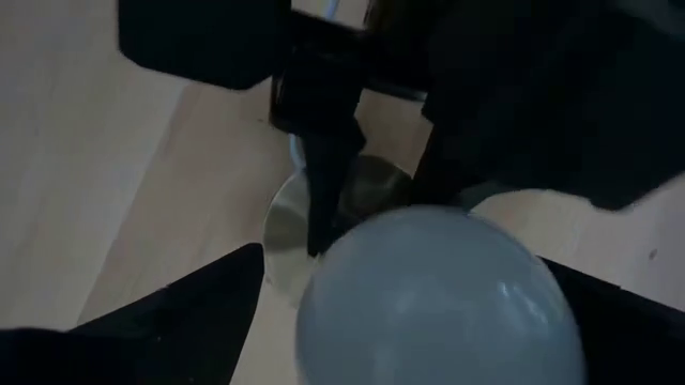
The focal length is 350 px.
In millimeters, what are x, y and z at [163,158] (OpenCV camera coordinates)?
(-100, -20, 192)

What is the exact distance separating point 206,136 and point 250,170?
31mm

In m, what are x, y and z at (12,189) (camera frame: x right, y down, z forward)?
(-0.178, -0.002, 0.184)

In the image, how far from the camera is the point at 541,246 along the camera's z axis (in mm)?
221

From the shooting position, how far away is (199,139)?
0.193 meters

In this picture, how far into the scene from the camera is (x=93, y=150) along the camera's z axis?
0.187 metres

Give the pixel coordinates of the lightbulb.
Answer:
[439,294]

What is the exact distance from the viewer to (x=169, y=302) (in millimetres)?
66

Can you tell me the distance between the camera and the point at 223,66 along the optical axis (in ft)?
0.281

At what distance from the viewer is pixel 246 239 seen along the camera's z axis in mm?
199

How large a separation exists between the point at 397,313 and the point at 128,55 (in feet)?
0.277

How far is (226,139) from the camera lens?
0.639 ft

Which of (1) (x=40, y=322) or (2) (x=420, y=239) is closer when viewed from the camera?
(2) (x=420, y=239)

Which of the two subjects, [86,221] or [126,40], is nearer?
[126,40]

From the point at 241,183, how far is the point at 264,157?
2.0 centimetres

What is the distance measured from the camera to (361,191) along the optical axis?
0.618ft

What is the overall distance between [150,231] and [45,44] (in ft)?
0.368

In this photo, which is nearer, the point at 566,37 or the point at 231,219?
the point at 566,37
